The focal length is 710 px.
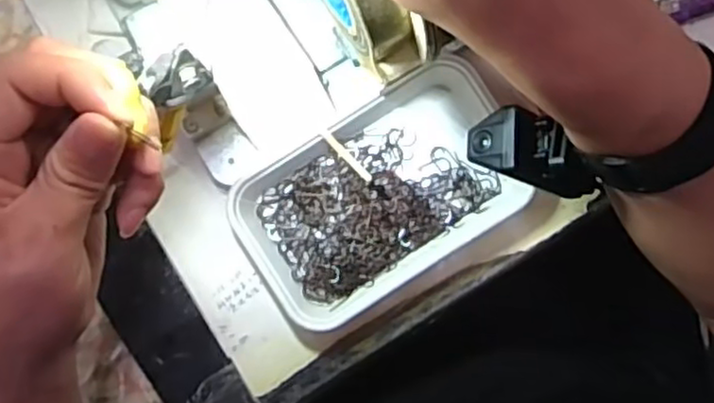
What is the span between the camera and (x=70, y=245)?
0.947ft

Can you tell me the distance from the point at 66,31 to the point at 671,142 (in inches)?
14.90

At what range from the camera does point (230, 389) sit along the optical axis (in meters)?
0.458

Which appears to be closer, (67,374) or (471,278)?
(67,374)

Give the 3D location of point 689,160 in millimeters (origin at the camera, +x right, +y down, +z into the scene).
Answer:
(140, -17, 296)

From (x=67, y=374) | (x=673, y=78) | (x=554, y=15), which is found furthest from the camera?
(x=67, y=374)

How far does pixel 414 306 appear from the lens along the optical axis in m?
0.455

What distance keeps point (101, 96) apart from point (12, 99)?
34 millimetres

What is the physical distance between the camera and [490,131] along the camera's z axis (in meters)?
0.347

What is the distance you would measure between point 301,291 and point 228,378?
0.248 feet

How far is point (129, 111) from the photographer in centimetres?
29.1

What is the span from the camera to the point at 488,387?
44.5 centimetres

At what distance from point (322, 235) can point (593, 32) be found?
244mm

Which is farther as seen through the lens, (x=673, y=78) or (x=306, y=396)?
(x=306, y=396)

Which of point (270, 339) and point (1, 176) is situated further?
point (270, 339)

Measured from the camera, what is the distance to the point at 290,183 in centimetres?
45.5

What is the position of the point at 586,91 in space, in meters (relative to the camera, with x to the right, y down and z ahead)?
(0.087, -0.042, 0.268)

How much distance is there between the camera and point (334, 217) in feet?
1.483

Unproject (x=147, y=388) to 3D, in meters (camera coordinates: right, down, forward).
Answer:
(-0.138, 0.123, 0.467)

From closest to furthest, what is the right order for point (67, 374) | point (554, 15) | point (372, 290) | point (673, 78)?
point (554, 15) < point (673, 78) < point (67, 374) < point (372, 290)

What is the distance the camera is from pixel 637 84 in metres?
0.268

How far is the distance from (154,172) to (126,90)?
0.132ft
